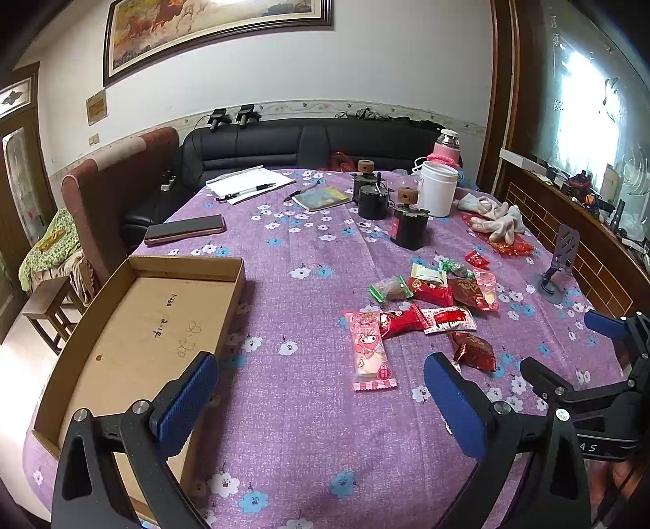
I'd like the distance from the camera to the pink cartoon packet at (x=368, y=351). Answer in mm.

224 millimetres

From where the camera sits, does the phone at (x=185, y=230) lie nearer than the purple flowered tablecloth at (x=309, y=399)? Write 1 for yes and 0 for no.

0

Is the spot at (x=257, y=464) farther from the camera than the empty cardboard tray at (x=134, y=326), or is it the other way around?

The empty cardboard tray at (x=134, y=326)

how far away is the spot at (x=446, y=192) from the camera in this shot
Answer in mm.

470 millimetres

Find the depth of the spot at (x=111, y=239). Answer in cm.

98.8 centimetres

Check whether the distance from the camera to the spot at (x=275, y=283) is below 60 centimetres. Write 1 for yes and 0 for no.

1

